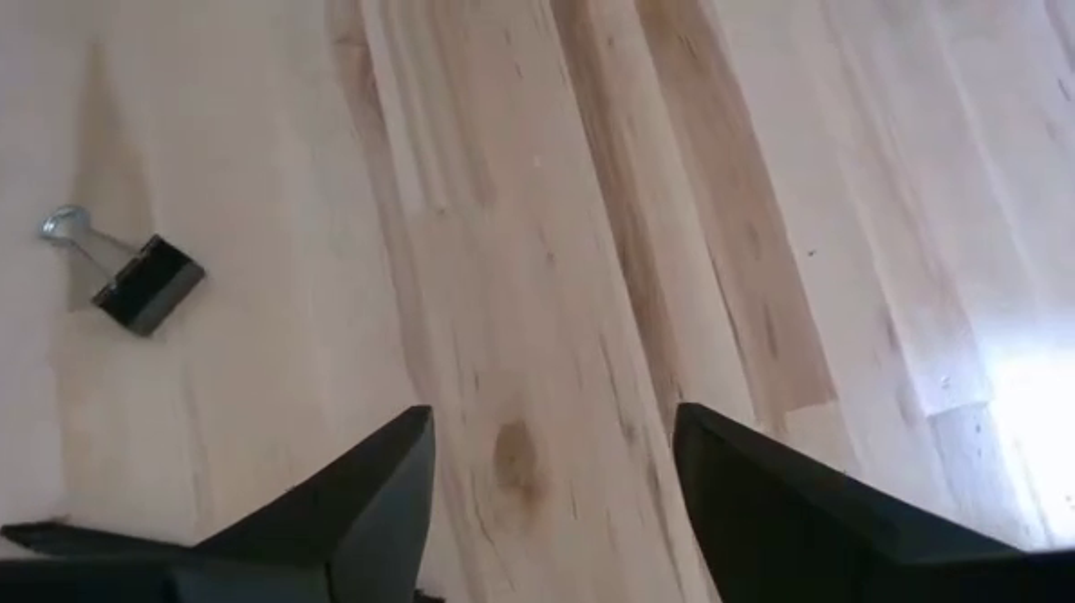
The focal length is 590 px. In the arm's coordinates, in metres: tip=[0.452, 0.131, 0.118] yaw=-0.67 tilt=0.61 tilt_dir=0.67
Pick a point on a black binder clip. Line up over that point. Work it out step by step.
Black binder clip: pixel (140, 286)
Where the gripper would land: (485, 443)
Error right in the picture: about -0.124 m
Error up in the picture: about 0.052 m
Picture right, in the arm's axes = (cos(yaw), sin(yaw)) = (cos(-0.67), sin(-0.67)) = (0.784, -0.621)
Picture up, in the arm's axes = (-sin(yaw), cos(yaw)) = (0.621, 0.784)
Move = error right * picture right + error up * picture up = -0.124 * (0.784, -0.621) + 0.052 * (0.621, 0.784) = (-0.065, 0.118) m
Goal = tip + move = (0.452, 0.131) + (-0.065, 0.118) = (0.387, 0.249) m
Distance to move = sqrt((-0.065)^2 + 0.118^2) = 0.135 m
Lined up already (within 0.02 m)? 0.135 >= 0.02, so no
